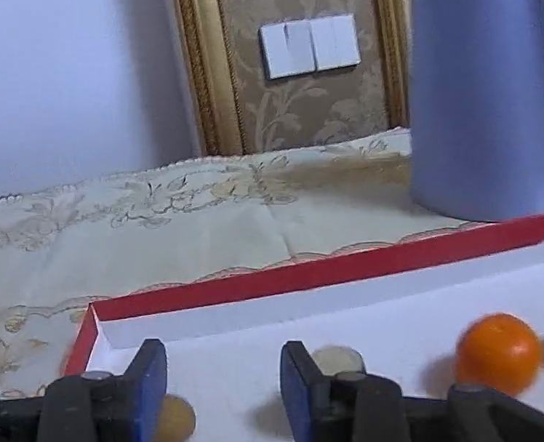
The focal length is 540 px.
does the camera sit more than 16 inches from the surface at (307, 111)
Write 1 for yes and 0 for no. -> 1
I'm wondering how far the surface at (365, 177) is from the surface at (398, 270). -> about 9.1 inches
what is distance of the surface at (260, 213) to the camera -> about 19.2 inches
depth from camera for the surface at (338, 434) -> about 3.9 inches
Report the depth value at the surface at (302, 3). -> about 34.0 inches
